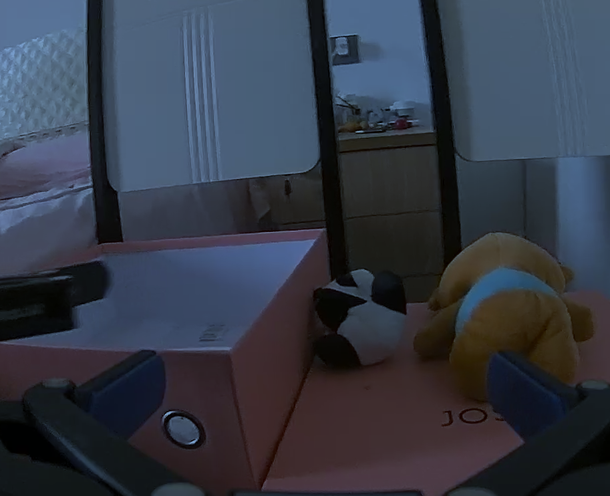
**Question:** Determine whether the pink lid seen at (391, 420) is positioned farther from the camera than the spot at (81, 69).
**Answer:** No.

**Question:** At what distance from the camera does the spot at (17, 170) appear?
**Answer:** 110.9 cm.

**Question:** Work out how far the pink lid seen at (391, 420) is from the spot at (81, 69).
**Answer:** 147.8 cm.

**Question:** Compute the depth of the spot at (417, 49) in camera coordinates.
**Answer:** 135.1 cm.

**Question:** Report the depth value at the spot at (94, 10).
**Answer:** 61.2 cm.

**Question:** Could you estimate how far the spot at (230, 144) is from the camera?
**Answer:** 61.1 cm.

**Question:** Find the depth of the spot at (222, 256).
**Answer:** 59.4 cm.

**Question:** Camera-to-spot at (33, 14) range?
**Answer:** 148.7 cm.

